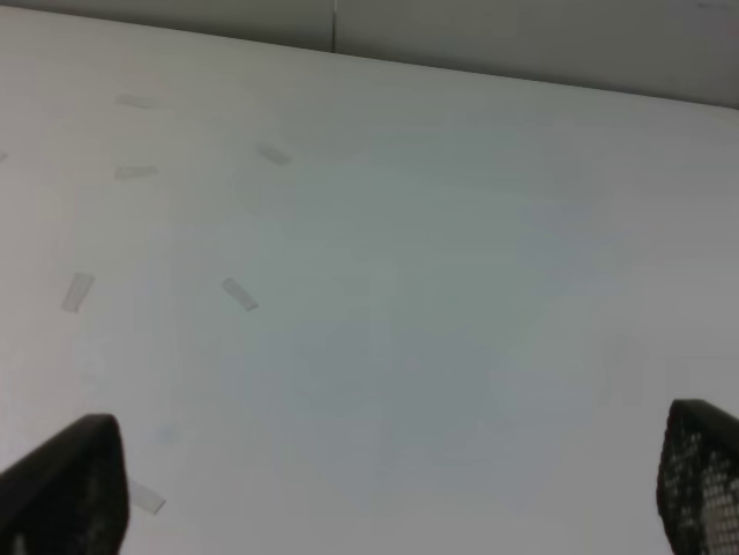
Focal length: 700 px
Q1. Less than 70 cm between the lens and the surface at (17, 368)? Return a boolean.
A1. true

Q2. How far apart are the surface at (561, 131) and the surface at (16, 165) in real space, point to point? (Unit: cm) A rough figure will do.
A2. approx 43 cm

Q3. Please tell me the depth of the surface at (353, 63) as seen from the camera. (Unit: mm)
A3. Its depth is about 652 mm.

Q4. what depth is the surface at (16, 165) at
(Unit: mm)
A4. The surface at (16, 165) sits about 508 mm away.

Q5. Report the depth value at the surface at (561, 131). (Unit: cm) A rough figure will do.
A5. 61 cm.

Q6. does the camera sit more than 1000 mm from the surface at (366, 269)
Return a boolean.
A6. false

